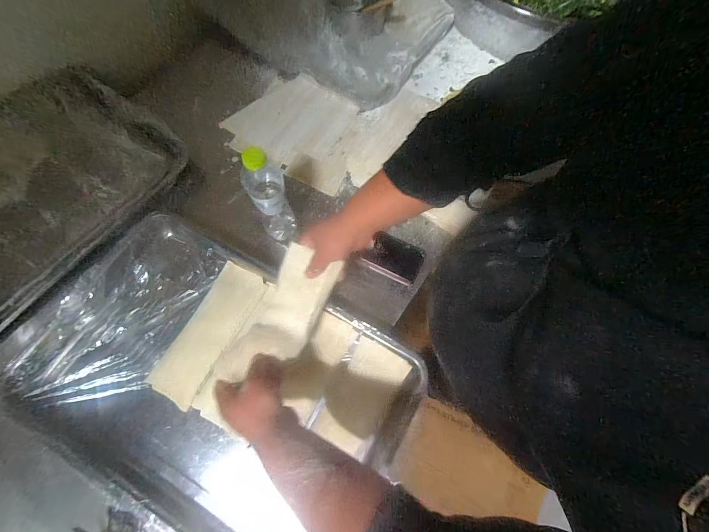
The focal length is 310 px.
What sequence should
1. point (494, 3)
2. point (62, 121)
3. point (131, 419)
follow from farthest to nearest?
point (494, 3) → point (62, 121) → point (131, 419)

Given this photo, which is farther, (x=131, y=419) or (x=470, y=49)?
(x=470, y=49)

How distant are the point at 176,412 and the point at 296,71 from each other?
0.77 meters

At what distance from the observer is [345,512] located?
298mm

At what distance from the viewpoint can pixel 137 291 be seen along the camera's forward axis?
21.27 inches

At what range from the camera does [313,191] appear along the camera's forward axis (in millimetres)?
678

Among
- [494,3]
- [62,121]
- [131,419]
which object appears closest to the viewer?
[131,419]

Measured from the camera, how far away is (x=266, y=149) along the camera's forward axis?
0.70m

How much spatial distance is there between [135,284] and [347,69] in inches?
26.27

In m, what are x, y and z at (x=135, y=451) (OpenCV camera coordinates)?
(-0.351, 0.297, 0.504)

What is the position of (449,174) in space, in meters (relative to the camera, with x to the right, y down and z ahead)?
(0.121, -0.116, 0.401)

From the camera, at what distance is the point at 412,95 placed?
717mm

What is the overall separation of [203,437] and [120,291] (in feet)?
0.93

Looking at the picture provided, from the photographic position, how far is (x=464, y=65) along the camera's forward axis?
2.628 feet

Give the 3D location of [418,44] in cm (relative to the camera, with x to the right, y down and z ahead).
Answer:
(16.8, -57.8, 82.1)

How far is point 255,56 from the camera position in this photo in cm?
74.3

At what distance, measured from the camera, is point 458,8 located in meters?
0.77

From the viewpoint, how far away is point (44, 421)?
0.50 metres

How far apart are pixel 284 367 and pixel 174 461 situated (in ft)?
0.84

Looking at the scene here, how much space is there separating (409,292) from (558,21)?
0.68 meters

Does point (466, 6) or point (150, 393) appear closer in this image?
point (150, 393)

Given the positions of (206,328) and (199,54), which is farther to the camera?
(199,54)

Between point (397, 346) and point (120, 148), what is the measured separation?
67.0cm
